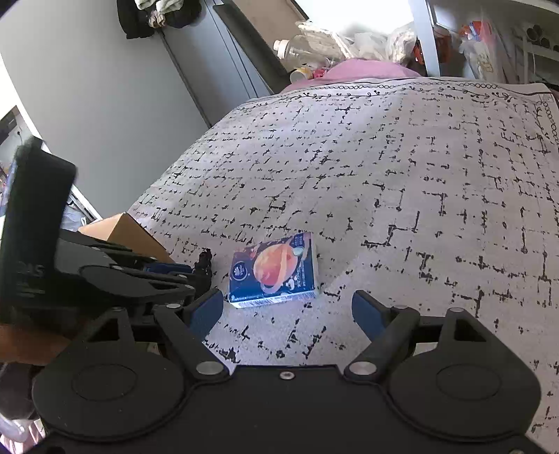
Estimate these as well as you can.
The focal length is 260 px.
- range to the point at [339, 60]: 0.648 metres.
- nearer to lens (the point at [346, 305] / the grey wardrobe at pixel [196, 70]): The point at [346, 305].
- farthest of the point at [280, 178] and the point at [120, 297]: The point at [280, 178].
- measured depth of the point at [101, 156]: 1.089 metres.
